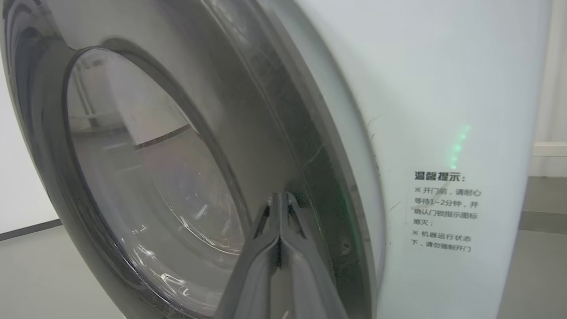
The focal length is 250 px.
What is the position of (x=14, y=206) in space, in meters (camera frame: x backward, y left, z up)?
(-1.290, 1.525, -0.268)

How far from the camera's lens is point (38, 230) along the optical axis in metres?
1.34

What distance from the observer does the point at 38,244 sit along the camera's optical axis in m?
1.20

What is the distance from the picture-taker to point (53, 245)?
45.52 inches

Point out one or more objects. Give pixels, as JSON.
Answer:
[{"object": "washing machine door", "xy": [149, 180]}]

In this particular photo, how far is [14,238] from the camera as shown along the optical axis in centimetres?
129.7

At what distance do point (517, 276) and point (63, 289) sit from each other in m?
1.41

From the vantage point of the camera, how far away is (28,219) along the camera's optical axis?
4.429 feet

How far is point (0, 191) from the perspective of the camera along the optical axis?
1.23 metres

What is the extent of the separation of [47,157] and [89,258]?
0.15 metres

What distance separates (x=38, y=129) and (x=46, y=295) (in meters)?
0.95

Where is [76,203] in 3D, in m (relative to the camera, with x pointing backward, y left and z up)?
(-0.318, 0.279, -0.060)

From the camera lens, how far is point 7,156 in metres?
1.23

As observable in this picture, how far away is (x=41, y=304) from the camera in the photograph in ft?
2.59
